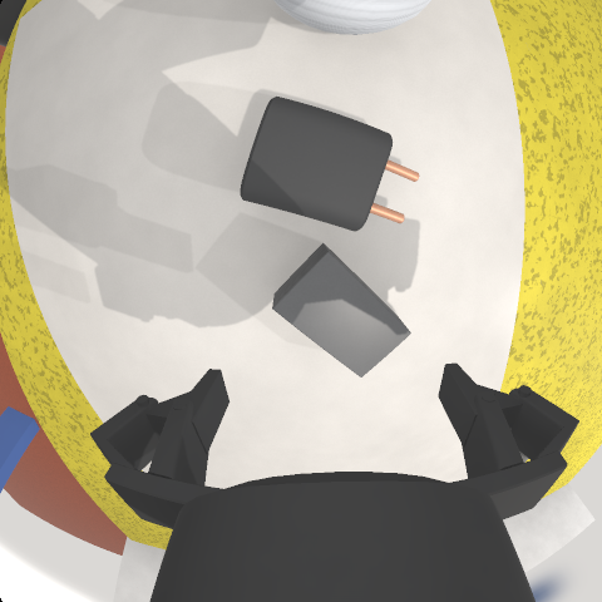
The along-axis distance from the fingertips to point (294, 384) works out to 44 mm.
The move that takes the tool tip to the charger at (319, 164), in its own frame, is 4 mm left, 77 mm up and 16 mm forward.
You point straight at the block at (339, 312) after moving 3 mm right and 18 mm up.
